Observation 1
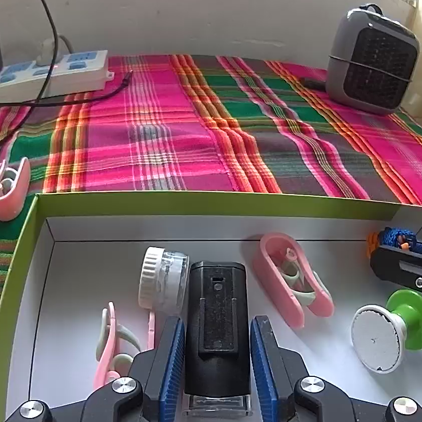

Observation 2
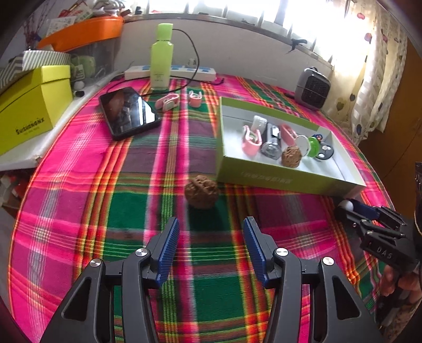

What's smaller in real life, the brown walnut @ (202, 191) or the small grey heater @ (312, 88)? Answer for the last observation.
The brown walnut.

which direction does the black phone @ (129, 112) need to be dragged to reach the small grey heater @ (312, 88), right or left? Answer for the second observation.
Right.

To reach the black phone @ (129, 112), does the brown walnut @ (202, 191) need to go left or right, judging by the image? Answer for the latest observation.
Left.

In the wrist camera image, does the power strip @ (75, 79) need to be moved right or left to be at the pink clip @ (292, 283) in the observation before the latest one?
Right.

